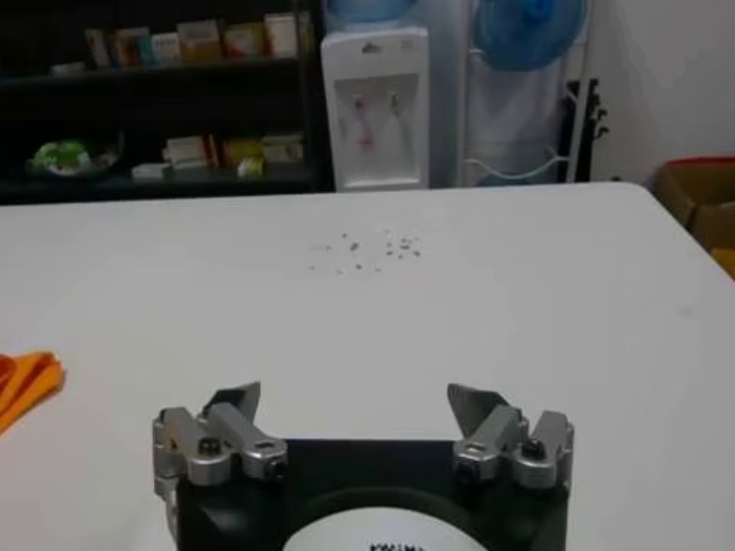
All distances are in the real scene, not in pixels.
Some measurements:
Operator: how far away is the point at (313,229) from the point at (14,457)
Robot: about 365 millimetres
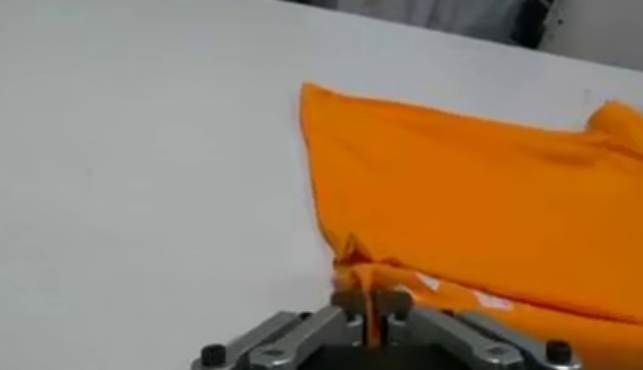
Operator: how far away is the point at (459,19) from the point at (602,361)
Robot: about 1892 millimetres
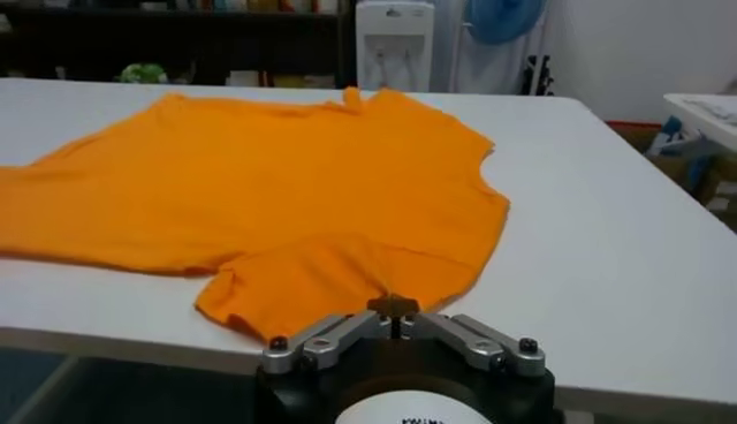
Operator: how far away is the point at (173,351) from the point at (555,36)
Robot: about 1975 millimetres
